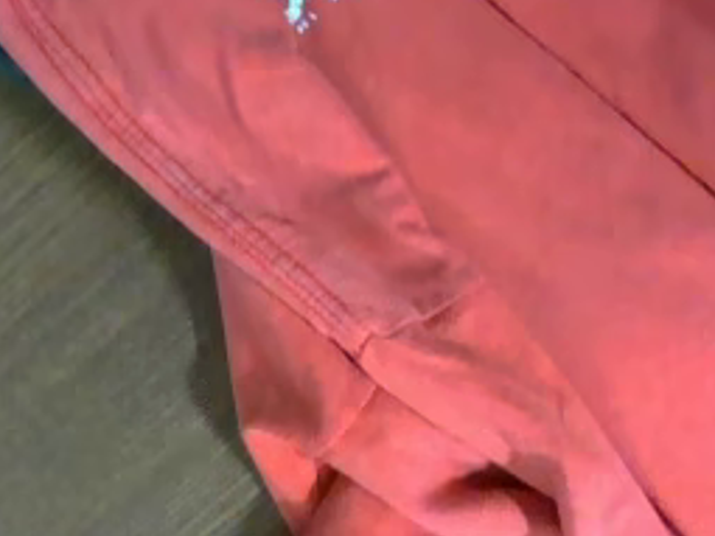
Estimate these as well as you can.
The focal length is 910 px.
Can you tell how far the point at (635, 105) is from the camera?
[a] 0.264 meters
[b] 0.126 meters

a

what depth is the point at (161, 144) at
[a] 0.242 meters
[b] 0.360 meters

a

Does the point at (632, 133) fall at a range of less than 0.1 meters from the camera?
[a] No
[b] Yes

a

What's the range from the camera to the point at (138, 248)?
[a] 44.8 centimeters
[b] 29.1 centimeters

b

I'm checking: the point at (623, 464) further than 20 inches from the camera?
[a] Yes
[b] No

b

